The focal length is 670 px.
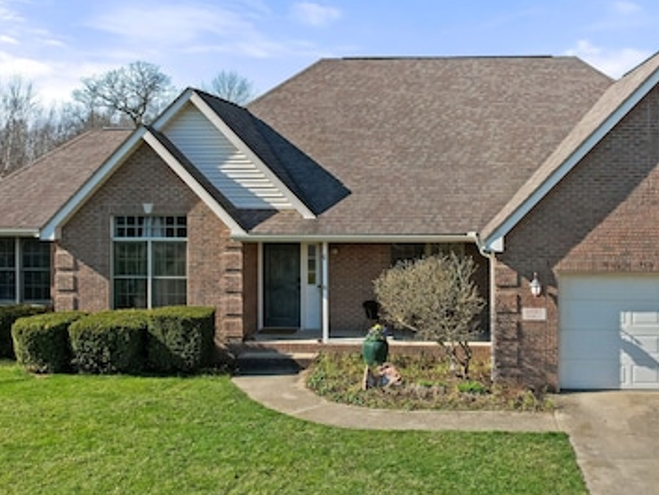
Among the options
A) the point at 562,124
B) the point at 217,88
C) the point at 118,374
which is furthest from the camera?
the point at 217,88

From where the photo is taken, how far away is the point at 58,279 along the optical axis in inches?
648

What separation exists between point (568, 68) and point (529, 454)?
45.2 feet

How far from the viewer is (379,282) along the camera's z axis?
14.1 meters

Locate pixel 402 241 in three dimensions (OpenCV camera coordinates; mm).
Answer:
(1699, -132, 15333)

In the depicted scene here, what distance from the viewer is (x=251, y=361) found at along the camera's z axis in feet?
49.6

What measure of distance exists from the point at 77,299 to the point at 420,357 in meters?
8.06

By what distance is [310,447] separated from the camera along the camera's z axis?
9.65 m

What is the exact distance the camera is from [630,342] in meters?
12.1

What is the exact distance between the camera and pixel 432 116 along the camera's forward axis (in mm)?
18432

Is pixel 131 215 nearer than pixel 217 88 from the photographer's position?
Yes

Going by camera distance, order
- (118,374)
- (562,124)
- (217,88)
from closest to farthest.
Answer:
(118,374) < (562,124) < (217,88)

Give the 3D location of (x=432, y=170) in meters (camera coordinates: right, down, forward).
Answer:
(2.60, -1.93, 16.64)

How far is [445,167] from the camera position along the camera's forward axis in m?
16.7

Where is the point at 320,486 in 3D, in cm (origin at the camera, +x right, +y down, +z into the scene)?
(-9, 289, 817)

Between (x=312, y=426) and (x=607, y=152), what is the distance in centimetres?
729

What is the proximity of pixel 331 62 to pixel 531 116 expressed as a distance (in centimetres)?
672

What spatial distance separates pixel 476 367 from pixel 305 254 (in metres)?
5.56

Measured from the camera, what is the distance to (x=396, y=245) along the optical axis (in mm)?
16479

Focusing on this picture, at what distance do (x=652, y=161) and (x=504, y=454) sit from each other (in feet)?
21.1

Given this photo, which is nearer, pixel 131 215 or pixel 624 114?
pixel 624 114

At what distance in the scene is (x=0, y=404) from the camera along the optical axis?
41.2 feet
